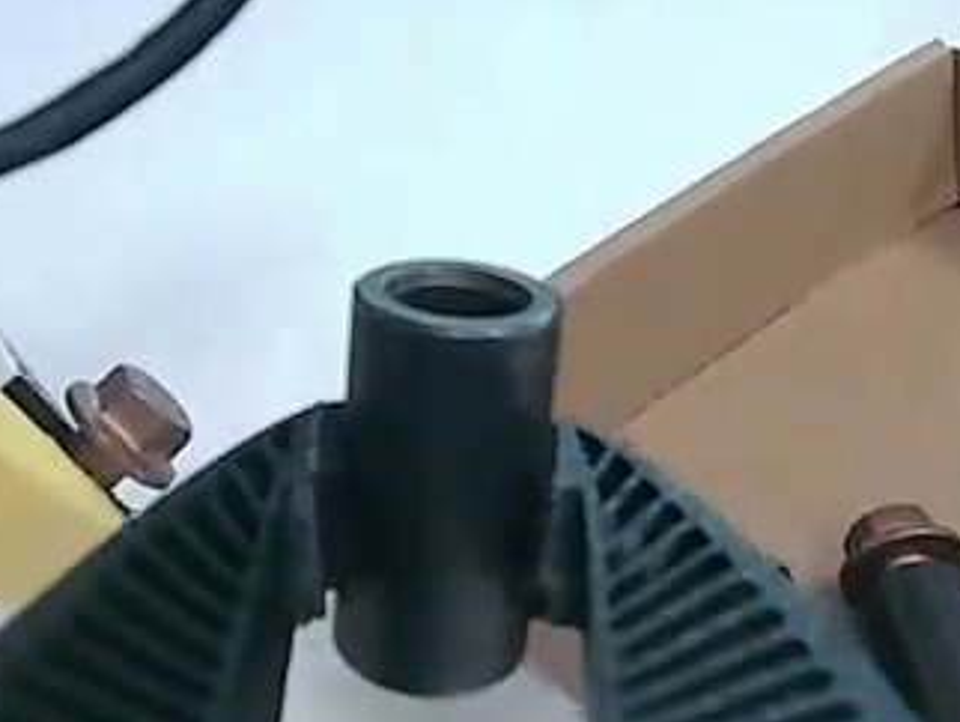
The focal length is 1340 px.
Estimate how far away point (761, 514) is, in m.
0.268
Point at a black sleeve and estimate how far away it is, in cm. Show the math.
Position in the image: (448, 457)
Edge pixels: (420, 692), (464, 262)
Span in pixels = sqrt((464 - 420)**2 + (692 - 262)**2) = 432 px
Real span ~ 4.1 cm
Distance = focal length * real span / span in pixels = 1340 * 4.1 / 432 = 12.7 cm
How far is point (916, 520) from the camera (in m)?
0.239
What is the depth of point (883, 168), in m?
0.320
